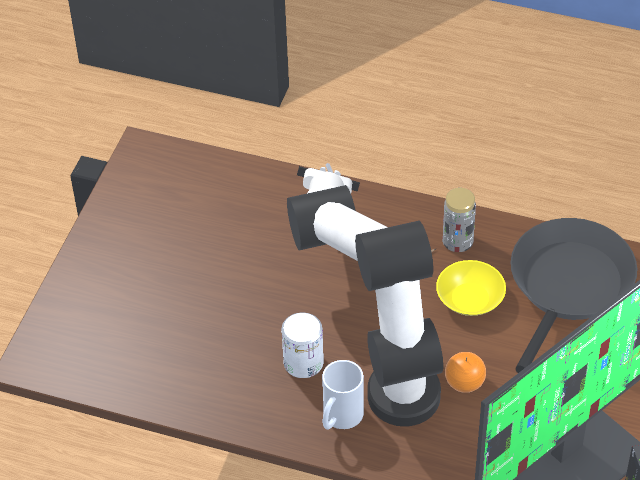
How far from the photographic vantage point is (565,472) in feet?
10.217

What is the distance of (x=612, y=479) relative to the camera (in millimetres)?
3103

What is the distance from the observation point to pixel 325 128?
191.05 inches

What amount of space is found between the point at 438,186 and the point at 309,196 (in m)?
1.505

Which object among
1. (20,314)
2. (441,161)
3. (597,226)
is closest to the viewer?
(597,226)

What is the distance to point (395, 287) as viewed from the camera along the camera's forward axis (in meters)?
3.024

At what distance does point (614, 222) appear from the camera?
4.612 meters

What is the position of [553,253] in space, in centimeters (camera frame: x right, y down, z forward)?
(45.4, 2.6, 344.4)

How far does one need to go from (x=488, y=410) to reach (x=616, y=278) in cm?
75.4

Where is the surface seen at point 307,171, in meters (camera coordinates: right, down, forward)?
(-0.024, -0.132, 3.419)

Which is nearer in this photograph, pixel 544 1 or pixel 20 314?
pixel 20 314

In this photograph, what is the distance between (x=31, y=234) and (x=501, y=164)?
126.1cm

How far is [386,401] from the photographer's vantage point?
319.0 centimetres

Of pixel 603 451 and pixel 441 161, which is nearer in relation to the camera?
pixel 603 451

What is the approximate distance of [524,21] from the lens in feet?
16.767

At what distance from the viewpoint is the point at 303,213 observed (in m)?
3.215

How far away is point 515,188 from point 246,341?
1553 mm
